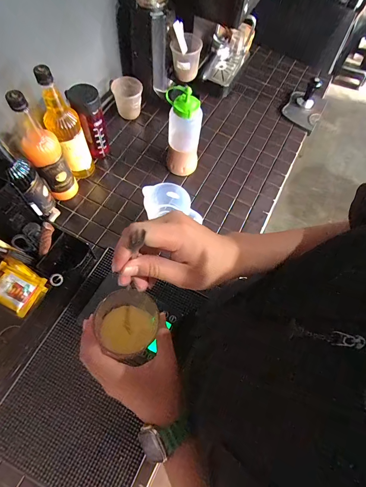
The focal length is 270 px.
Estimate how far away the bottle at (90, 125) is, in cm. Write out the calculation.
Endpoints: (76, 84), (108, 154)
Real span: about 20.2 cm
Span in the image = sqrt((108 - 76)^2 + (154 - 84)^2) = 77 px
Depth = focal length * real span / span in the image = 270 * 20.2 / 77 = 70.8 cm
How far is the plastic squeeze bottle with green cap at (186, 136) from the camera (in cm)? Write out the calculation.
Endpoints: (183, 86), (185, 176)
Real span: about 23.0 cm
Span in the image = sqrt((185 - 183)^2 + (176 - 86)^2) = 90 px
Depth = focal length * real span / span in the image = 270 * 23.0 / 90 = 69.0 cm
